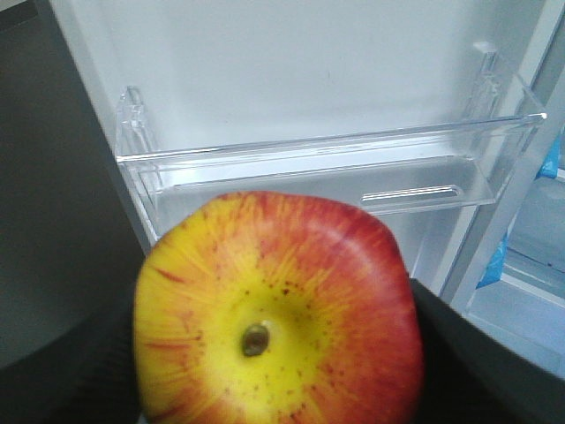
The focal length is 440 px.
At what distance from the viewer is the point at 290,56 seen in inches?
13.02

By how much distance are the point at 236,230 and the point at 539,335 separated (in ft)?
4.379

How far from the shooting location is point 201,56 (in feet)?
1.049

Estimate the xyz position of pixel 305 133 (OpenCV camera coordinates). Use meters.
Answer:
(0.019, -0.056, 0.380)

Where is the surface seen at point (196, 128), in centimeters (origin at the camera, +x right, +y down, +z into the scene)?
(-7.1, -5.8, 35.9)

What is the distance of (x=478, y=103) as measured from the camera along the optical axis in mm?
365

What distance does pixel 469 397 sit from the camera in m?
0.076

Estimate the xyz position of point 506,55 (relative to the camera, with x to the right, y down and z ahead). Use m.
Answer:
(0.169, -0.110, 0.338)

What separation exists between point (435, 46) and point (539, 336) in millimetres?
1119

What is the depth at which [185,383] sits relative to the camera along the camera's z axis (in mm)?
68

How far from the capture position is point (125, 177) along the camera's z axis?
34.3 cm

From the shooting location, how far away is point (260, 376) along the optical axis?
7.1cm

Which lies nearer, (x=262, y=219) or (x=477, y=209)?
(x=262, y=219)

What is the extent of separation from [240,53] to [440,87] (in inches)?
6.63

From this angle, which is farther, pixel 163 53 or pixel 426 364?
pixel 163 53

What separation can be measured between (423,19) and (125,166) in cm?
23.4

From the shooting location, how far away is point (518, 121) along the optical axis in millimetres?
298

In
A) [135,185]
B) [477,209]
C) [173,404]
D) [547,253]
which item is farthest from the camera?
[547,253]

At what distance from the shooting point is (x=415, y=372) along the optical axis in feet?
0.298

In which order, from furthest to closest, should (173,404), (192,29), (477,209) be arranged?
(477,209) → (192,29) → (173,404)

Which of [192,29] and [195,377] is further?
[192,29]

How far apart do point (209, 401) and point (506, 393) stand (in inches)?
1.79

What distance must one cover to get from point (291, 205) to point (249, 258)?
0.016 metres
